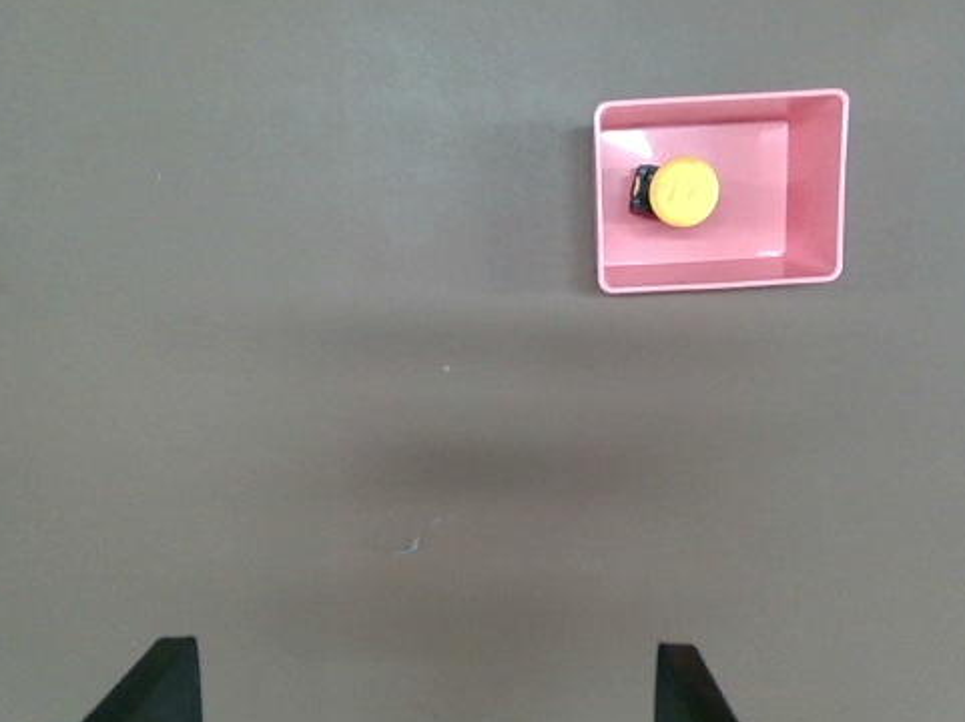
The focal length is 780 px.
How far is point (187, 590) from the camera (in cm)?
57.9
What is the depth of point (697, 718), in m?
0.12
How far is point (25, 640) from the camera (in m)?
0.59
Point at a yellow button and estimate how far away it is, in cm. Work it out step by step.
Location: (685, 185)
Edges: (650, 185), (717, 198)
Size in the image = √((717 − 650)² + (198 − 185)²) = 68 px
Physical size ≈ 3.8 cm
Depth = focal length × physical size / size in the image = 780 × 3.8 / 68 = 43.6 cm
